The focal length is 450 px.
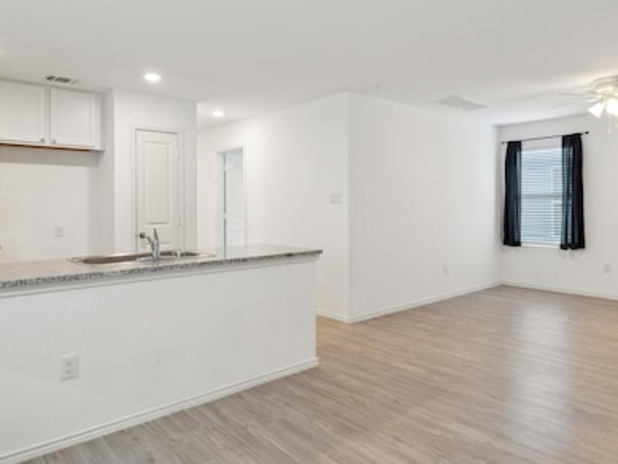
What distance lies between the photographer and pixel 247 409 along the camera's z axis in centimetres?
295

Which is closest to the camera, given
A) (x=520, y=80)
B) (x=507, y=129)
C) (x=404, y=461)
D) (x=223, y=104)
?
(x=404, y=461)

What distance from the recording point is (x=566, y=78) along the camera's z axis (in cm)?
426

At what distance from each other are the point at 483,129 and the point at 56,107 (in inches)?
223

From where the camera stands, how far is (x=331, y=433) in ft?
8.56

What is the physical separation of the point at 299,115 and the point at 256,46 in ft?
6.81

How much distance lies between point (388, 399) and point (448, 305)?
9.98 ft

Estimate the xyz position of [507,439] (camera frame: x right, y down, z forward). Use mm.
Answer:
(1120, 1164, 2494)

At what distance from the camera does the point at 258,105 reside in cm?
560

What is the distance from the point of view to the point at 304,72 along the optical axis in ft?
13.7

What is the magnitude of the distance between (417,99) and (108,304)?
4.03 meters

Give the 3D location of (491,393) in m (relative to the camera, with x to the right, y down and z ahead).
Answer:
(1.28, 1.12, 3.10)

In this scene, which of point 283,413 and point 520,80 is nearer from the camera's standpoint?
point 283,413

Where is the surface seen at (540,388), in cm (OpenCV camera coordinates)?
(166, 112, 316)

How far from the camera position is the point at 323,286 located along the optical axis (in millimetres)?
5317

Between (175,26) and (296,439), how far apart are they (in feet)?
9.08

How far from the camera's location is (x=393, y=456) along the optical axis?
92.4 inches

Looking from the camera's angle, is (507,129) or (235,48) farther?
(507,129)

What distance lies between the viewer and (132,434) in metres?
2.66

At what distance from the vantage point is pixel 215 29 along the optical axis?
10.4 feet

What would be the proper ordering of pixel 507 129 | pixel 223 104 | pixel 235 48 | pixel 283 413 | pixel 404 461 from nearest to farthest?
pixel 404 461 < pixel 283 413 < pixel 235 48 < pixel 223 104 < pixel 507 129

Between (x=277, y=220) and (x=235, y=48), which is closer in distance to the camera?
(x=235, y=48)

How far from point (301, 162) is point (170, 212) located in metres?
1.63
